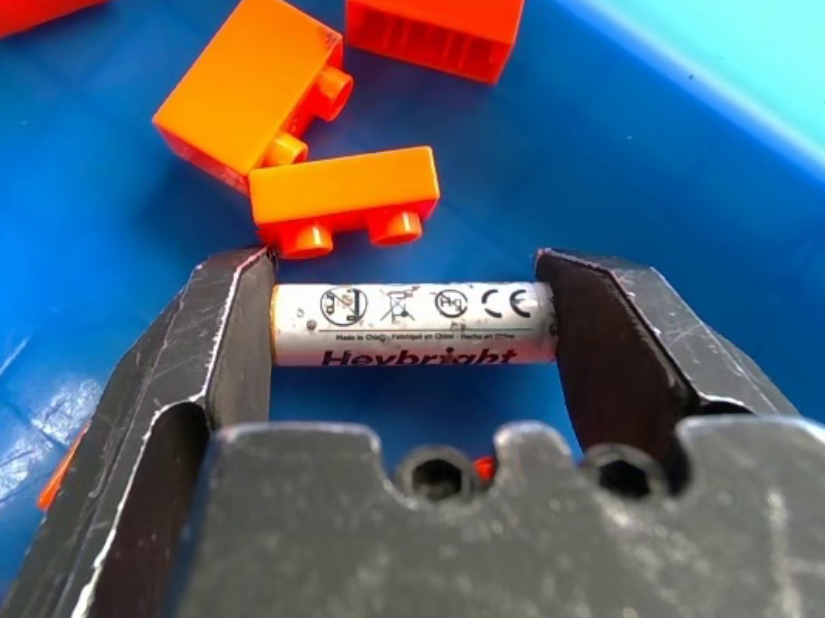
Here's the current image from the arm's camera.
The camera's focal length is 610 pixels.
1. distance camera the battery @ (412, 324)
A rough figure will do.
The depth is 0.10 metres.
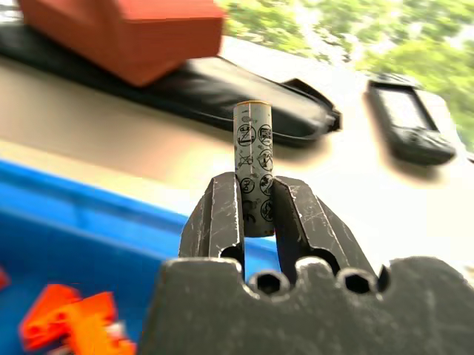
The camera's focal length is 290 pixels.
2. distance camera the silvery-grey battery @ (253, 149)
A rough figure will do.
The depth is 0.10 metres.
